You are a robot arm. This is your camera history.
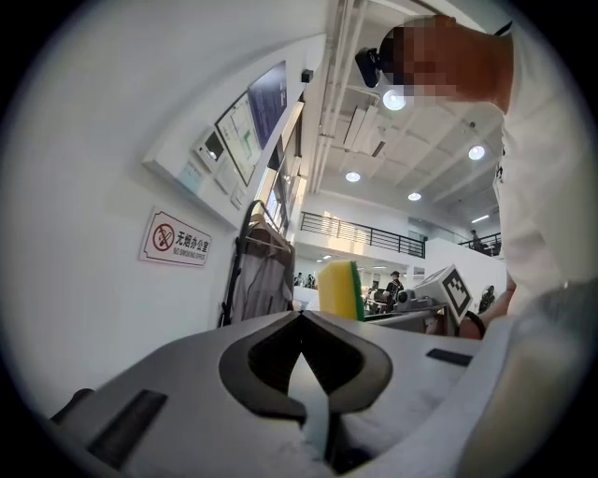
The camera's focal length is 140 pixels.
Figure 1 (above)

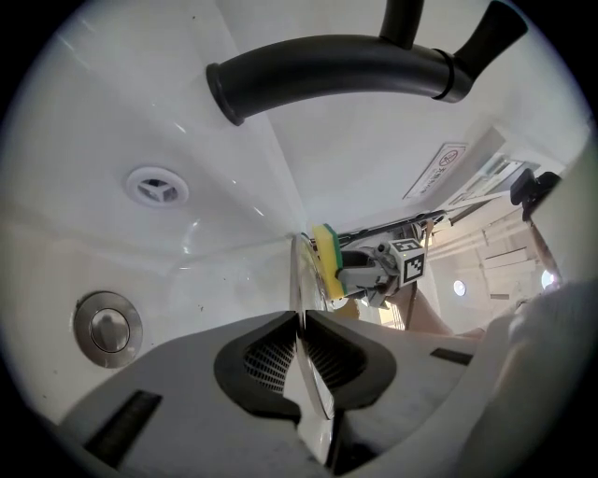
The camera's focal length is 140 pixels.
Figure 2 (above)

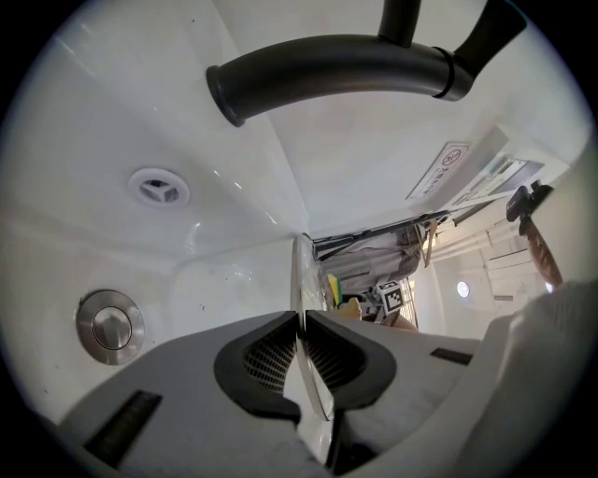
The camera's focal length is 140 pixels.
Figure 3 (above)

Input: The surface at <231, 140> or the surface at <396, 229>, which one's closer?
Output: the surface at <231, 140>
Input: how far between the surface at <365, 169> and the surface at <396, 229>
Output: 0.45 m
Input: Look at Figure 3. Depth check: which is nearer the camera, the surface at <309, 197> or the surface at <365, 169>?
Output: the surface at <365, 169>
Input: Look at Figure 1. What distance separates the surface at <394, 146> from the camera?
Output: 3.37 m
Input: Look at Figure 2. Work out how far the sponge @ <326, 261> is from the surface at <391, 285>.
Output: 0.14 m
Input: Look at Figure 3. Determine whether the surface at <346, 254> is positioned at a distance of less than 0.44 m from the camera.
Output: no
